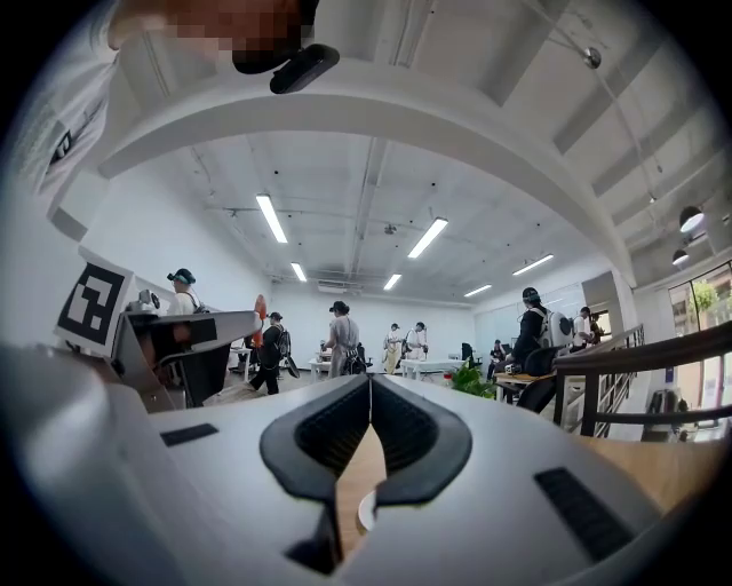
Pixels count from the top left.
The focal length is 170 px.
How far does pixel (269, 248) lie from the point of view of this shot, in m?
about 4.30 m
Pixel (355, 192) — depth, in m?
about 2.71 m
Tell me how far into the scene pixel (493, 317) sits, measured from the camera. (Unit: m)
about 5.30 m
what depth is pixel (487, 262) at
(Unit: m)
about 4.87 m
depth of pixel (383, 192)
(Unit: m)
about 2.83 m
Pixel (493, 317) from pixel (355, 192), distance, in m?
about 5.88 m
